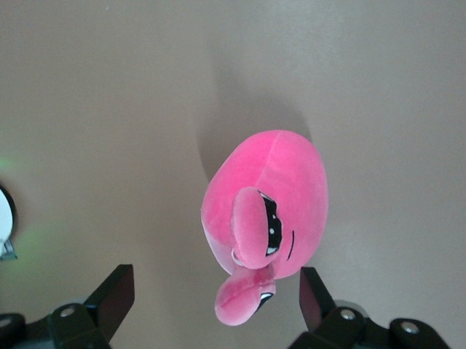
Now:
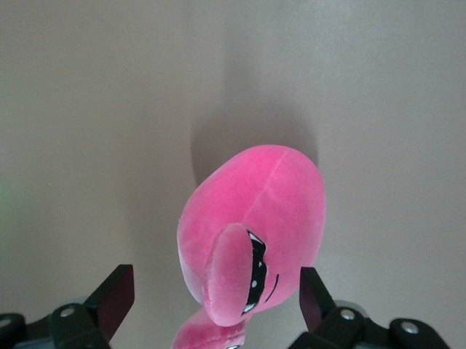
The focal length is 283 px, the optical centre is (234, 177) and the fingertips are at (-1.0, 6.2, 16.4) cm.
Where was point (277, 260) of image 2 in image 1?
[290, 218]
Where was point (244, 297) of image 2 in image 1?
[265, 239]
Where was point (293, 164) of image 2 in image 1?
[288, 141]
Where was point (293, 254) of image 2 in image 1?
[303, 211]
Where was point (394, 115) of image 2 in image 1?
[367, 85]
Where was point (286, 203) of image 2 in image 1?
[288, 171]
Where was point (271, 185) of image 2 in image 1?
[273, 160]
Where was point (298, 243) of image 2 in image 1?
[306, 203]
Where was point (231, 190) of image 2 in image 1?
[239, 170]
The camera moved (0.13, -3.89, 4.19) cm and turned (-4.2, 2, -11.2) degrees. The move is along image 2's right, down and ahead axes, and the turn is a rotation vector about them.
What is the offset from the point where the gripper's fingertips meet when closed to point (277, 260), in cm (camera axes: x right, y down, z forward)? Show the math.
Match in image 1: (290, 218)
Lens distortion: small
Corrected for the turn = (290, 218) rotated by (4.2, -2, 11.2) degrees = (273, 206)
Parallax in y = 206 - 260 = -54 px
Pixels from centre = 206 - 177 = 29 px
Depth = (focal length * move down - pixels from centre * move ahead) / parallax = (283 * (-3.89) - 29 * 4.19) / (-54) = (-1100.87 - 121.51) / (-54) = -1222.38 / (-54) = 22.6 cm
Right of the camera = (x - centre x) * depth / focal length = (277 - 234) * 22.6 / 283 = 3.4 cm
Down from the camera = (y - centre y) * depth / focal length = (260 - 177) * 22.6 / 283 = 6.6 cm
From the fingertips = (right, down, depth) - fingertips = (3.4, 6.6, 22.6) - (-1.0, 6.2, 16.4) = (4.4, 0.4, 6.2) cm
Would closing now pinch that exact spot? no
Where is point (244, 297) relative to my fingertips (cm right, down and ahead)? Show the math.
Match in image 1: (265, 239)
Lens distortion: small
Corrected for the turn = (265, 239) rotated by (4.2, -2, 11.2) degrees = (244, 221)
Parallax in y = 221 - 297 = -76 px
Pixels from centre = 221 - 177 = 44 px
Depth = (focal length * move down - pixels from centre * move ahead) / parallax = (283 * (-3.89) - 44 * 4.19) / (-76) = (-1100.87 - 184.36) / (-76) = -1285.23 / (-76) = 16.9 cm
Right of the camera = (x - centre x) * depth / focal length = (244 - 234) * 16.9 / 283 = 0.6 cm
Down from the camera = (y - centre y) * depth / focal length = (297 - 177) * 16.9 / 283 = 7.2 cm
From the fingertips = (right, down, depth) - fingertips = (0.6, 7.2, 16.9) - (-1.0, 6.2, 16.4) = (1.6, 1.0, 0.5) cm
Would closing now pinch that exact spot? maybe
